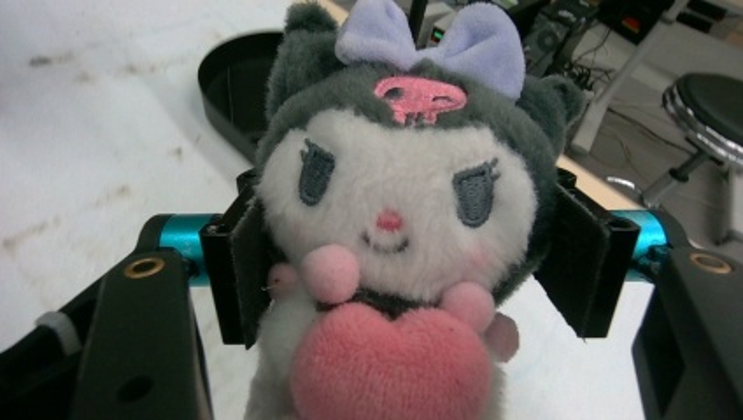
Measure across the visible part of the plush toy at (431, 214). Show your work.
Real size ≈ 6.7 cm
Edges: (263, 207), (550, 219)
Size in pixels = √((550 - 263)² + (219 - 207)²) = 287 px
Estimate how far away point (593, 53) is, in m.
1.856
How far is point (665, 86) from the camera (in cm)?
176.0
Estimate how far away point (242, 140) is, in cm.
28.6
